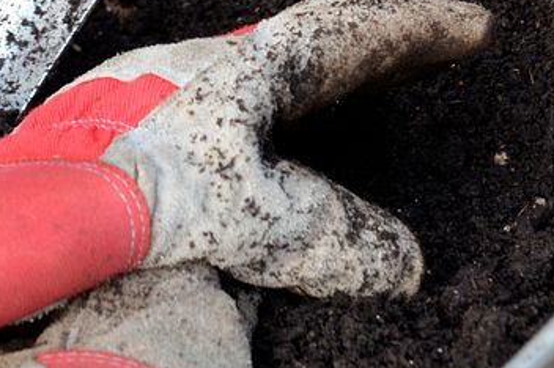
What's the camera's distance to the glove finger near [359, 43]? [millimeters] 679
